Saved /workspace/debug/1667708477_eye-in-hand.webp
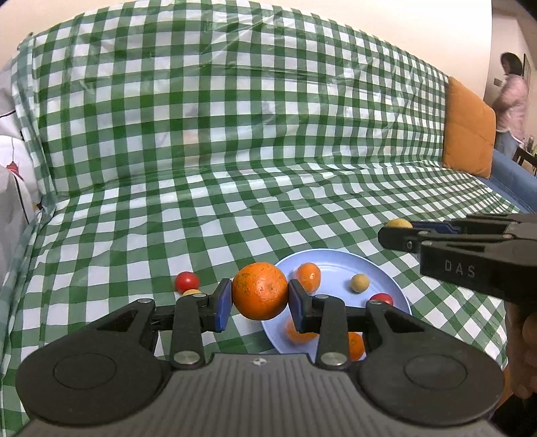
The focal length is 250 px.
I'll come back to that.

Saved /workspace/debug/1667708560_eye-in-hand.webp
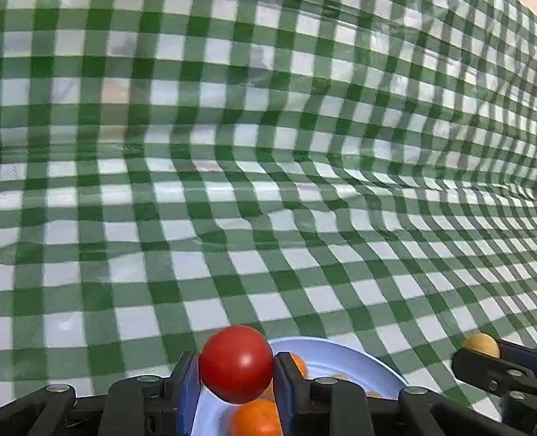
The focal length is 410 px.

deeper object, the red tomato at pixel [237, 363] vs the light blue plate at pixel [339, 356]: The light blue plate
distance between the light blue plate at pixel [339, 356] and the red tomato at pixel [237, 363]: 222 millimetres
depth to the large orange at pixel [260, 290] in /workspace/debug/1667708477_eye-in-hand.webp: 137 millimetres
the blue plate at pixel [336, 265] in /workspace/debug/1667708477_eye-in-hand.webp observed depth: 359 millimetres
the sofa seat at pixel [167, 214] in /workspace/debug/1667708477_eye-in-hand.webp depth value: 428 millimetres
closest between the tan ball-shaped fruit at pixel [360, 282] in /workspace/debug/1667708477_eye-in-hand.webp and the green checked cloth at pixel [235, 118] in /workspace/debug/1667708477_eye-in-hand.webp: The tan ball-shaped fruit
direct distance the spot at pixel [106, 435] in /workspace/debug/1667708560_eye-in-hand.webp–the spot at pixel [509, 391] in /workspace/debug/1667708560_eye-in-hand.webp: 168 millimetres
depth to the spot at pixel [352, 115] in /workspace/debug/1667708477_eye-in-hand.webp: 642 millimetres
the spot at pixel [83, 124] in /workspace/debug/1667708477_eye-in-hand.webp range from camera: 386 millimetres
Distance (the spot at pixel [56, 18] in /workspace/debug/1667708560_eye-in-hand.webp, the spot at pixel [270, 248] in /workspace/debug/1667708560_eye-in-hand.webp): 363 millimetres
